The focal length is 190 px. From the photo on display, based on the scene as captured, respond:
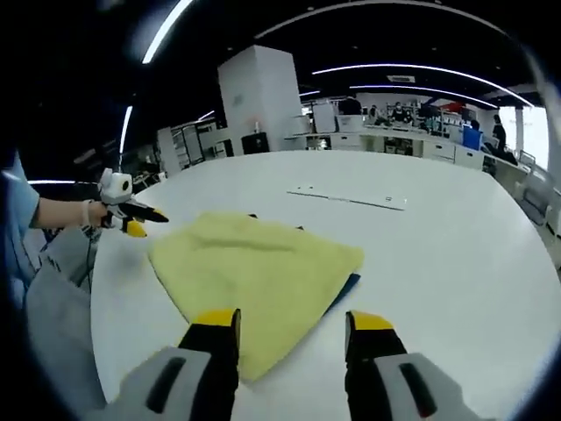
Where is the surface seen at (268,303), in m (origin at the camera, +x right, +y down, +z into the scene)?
(-0.024, 0.087, 0.188)

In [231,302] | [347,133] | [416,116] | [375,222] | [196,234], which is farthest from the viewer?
[416,116]

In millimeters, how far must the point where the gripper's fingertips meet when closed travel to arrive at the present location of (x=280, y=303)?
68

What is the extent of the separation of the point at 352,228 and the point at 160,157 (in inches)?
253.42

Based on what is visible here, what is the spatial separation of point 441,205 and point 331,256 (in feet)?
0.99

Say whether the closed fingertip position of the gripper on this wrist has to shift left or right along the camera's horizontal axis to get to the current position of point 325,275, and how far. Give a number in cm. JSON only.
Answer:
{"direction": "right", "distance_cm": 3.0}

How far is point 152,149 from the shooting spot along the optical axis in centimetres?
428.5

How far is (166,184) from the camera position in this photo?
1.06m

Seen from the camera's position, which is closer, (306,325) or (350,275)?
(306,325)

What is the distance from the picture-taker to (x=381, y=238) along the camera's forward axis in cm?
26.0

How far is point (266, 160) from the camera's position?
0.95 metres

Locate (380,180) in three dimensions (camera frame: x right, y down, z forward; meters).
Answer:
(0.257, -0.126, 0.472)

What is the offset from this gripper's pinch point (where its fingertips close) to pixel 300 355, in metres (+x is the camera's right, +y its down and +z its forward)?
(-0.003, 0.063, 0.008)

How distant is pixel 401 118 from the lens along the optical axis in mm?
4203

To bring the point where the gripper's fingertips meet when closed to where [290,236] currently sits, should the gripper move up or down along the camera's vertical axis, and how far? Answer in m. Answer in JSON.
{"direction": "up", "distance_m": 0.036}

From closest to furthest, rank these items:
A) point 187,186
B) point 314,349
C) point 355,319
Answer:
point 355,319 < point 314,349 < point 187,186

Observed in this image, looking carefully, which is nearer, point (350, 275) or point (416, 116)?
point (350, 275)

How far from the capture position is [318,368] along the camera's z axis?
12.1 cm

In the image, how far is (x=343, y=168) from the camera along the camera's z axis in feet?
2.02

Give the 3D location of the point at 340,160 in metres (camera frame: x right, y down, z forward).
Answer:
(0.210, -0.267, 0.724)

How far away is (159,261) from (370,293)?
1.167ft

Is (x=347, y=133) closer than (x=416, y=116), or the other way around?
(x=347, y=133)

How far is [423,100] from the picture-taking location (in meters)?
3.67

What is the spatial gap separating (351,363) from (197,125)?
6911 millimetres

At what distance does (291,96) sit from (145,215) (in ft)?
10.74

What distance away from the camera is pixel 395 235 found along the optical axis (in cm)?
25.9

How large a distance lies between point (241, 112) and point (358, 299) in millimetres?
3257
